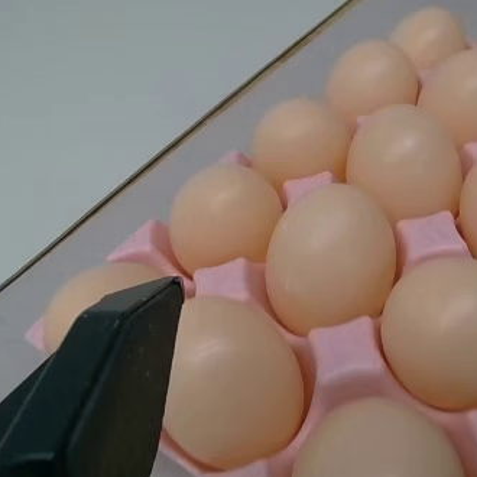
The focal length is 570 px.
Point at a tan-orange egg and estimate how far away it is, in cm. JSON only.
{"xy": [234, 402], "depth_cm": 12.9}
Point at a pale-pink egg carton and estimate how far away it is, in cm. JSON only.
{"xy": [341, 359], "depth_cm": 14.2}
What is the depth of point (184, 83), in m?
0.32
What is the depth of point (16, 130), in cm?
30.0
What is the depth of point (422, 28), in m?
0.25
